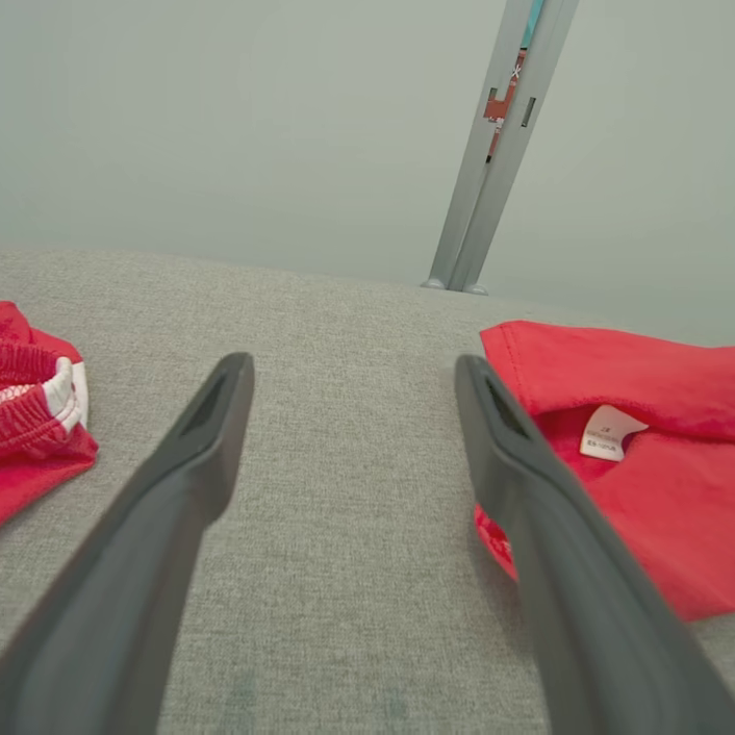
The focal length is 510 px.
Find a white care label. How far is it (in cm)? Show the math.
Location: (613, 424)
Opposite edges: (600, 458), (624, 413)
Size in pixels = √((624 - 600)² + (458 - 413)²) = 51 px
Physical size ≈ 2.5 cm
Distance = focal length · physical size / size in pixels = 510 · 2.5 / 51 = 25.0 cm
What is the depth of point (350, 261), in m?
0.727
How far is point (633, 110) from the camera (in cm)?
62.5
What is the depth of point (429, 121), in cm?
62.6
